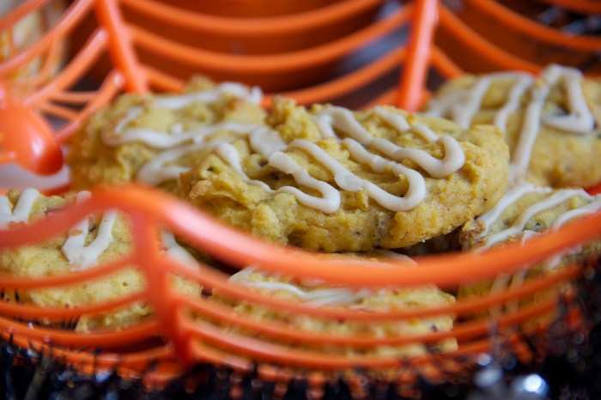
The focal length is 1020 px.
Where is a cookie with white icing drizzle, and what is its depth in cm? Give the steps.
Pixel: (352, 178)
Edge pixels: (182, 184), (506, 171)
Apparent size = sqrt((506 - 182)^2 + (184 - 171)^2) = 324 px
Actual size: about 6.5 cm
Depth = focal length * actual size / apparent size = 1020 * 6.5 / 324 = 20.5 cm
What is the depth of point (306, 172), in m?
0.204
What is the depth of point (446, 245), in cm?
21.4
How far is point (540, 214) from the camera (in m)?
0.209
